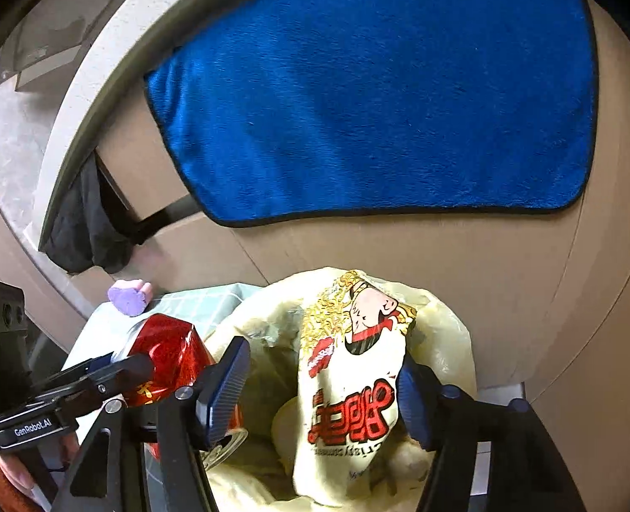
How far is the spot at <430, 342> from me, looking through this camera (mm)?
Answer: It's about 143 millimeters away.
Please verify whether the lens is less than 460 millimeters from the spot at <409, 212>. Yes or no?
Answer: Yes
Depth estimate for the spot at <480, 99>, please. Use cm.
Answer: Roughly 11.9 centimeters.
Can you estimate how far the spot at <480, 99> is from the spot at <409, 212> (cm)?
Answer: They're about 10.8 centimeters apart.
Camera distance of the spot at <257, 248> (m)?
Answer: Estimated at 0.278 meters.
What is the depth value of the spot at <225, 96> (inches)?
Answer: I'd estimate 6.3 inches.
